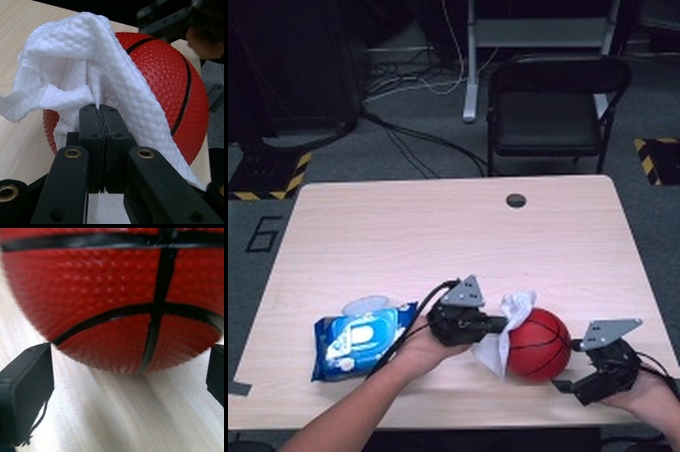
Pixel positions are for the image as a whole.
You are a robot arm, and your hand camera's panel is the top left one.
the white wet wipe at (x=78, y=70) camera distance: 11.8 cm.
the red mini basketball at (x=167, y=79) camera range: 11.9 cm.
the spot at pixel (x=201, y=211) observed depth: 5.1 cm.
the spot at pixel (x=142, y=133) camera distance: 10.3 cm.
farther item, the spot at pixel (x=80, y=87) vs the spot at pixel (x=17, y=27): The spot at pixel (x=17, y=27).
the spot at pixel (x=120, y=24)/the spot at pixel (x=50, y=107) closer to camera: The spot at pixel (x=50, y=107).
